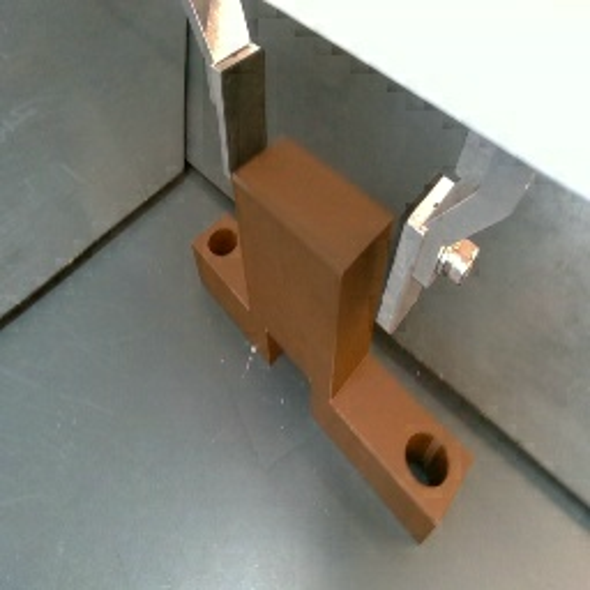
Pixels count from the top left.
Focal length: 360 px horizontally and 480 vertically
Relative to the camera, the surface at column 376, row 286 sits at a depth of 5.9 inches.
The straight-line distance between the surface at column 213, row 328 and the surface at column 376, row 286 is 4.9 inches.
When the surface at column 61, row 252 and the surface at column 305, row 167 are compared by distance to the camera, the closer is the surface at column 305, row 167.
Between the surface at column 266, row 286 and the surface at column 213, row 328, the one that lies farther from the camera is the surface at column 213, row 328.
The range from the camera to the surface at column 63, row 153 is 10.2 inches.
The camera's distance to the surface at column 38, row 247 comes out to 10.0 inches.
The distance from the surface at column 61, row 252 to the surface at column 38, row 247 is 0.6 inches.
